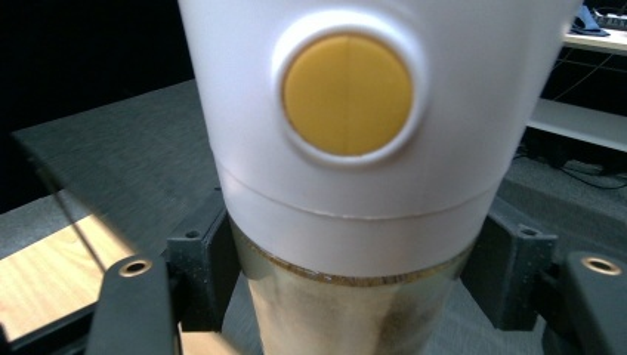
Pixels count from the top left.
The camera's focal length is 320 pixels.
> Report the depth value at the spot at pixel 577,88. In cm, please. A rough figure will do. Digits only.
163
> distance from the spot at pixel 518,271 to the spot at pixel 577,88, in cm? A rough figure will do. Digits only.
209
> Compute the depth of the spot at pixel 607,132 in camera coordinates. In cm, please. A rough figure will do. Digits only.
147
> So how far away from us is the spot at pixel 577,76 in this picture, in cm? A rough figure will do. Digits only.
161
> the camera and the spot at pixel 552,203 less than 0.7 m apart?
no
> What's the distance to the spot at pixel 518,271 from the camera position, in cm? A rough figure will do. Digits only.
7
